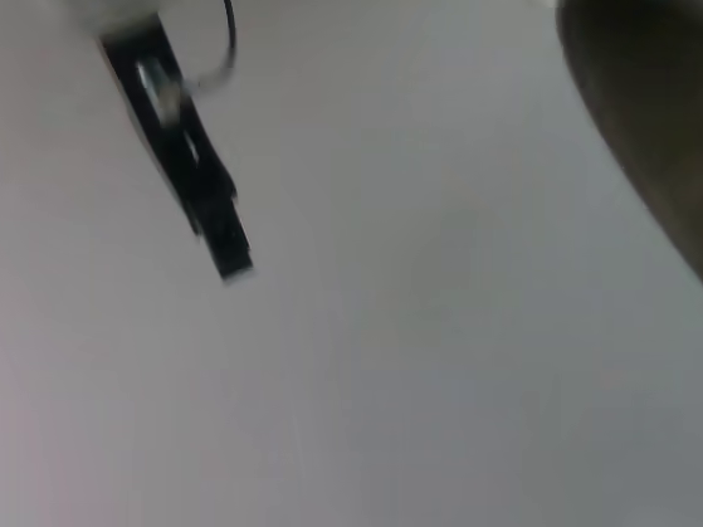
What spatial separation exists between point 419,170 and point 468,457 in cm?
15.8

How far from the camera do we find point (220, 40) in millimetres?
440

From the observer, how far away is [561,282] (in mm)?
413

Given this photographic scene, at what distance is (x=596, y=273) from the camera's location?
0.415 m

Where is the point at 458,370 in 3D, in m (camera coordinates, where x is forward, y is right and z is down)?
(0.406, 0.057, 0.057)

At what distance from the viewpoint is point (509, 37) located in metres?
0.444

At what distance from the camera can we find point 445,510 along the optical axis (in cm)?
40.1

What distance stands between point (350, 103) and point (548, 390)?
19.2 centimetres

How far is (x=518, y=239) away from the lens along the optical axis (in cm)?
41.6

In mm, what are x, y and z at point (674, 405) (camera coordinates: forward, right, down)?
(417, 175, 77)

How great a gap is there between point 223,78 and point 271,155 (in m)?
0.053

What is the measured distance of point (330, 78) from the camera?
1.430ft

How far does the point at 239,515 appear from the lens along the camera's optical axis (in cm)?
39.8

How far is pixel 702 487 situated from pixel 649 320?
0.312ft

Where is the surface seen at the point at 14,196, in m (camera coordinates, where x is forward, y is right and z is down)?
(0.421, -0.183, -0.036)

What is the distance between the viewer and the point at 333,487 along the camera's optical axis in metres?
0.398

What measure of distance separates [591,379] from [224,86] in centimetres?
25.8

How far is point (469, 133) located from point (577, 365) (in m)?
0.140
